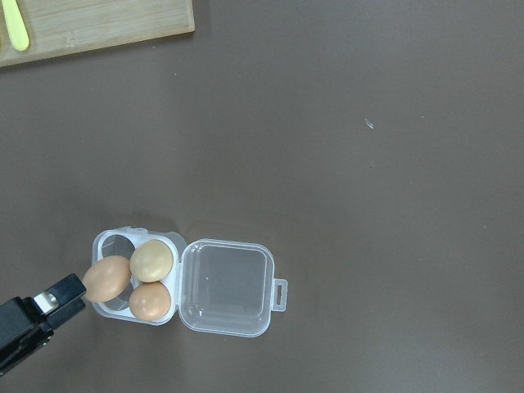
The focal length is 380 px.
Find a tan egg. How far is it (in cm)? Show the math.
Pixel: (106, 278)
Opposite edges: (104, 258), (109, 299)
Size in the image = sqrt((109 - 104)**2 + (299 - 258)**2) = 41 px
Physical size ~ 4.4 cm
Distance = focal length * physical size / size in the image = 380 * 4.4 / 41 = 40.8 cm
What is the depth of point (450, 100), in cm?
37.7
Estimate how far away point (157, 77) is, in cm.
42.9
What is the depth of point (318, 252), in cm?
41.7
